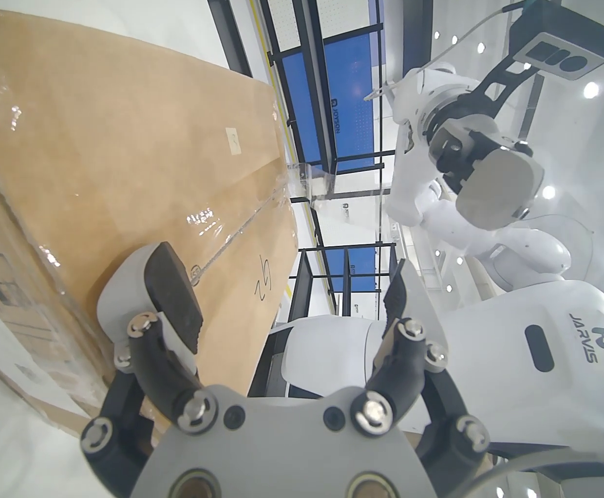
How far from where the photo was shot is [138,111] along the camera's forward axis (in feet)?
0.32

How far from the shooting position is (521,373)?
1.053 ft

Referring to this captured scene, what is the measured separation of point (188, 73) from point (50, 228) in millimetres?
117

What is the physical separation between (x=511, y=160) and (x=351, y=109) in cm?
307.3

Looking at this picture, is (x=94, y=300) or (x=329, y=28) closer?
(x=94, y=300)

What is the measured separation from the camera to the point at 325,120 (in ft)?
3.12

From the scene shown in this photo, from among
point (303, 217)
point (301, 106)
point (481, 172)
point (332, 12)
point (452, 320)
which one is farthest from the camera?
point (303, 217)

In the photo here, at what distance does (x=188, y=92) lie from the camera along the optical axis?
0.13m

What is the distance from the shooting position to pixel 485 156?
0.19m

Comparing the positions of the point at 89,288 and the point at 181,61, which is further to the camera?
the point at 181,61

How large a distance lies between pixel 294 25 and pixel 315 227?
2.52m

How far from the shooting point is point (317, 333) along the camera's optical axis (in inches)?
21.69

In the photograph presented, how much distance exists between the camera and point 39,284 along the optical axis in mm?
64

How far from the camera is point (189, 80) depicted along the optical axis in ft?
0.43

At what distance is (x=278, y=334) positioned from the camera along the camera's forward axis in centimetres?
70.5

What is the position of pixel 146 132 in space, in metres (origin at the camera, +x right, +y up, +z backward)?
(-0.071, 0.054, -0.101)

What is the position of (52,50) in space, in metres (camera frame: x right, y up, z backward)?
(-0.078, 0.063, -0.059)

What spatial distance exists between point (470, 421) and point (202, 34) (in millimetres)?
601

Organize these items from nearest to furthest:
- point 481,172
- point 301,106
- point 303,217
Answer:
point 481,172
point 301,106
point 303,217

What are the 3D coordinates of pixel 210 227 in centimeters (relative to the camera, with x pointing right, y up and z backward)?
(-6.1, 1.5, -15.3)

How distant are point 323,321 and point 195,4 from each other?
2.278ft

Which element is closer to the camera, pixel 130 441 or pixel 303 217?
pixel 130 441

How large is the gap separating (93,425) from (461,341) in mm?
489
